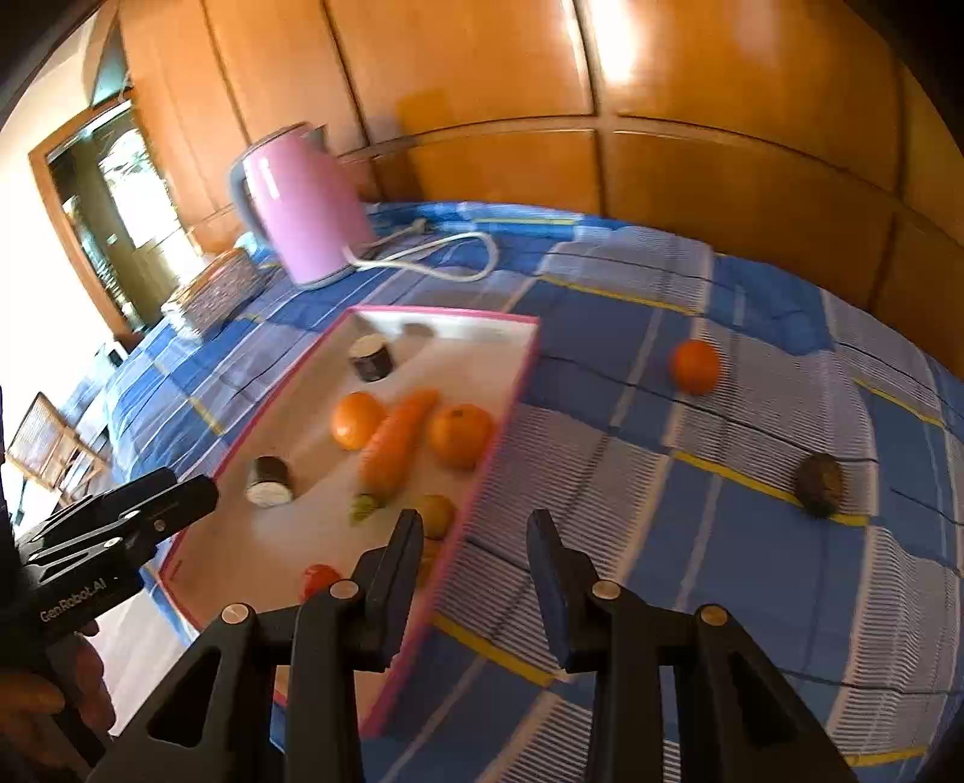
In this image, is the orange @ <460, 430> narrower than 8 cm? yes
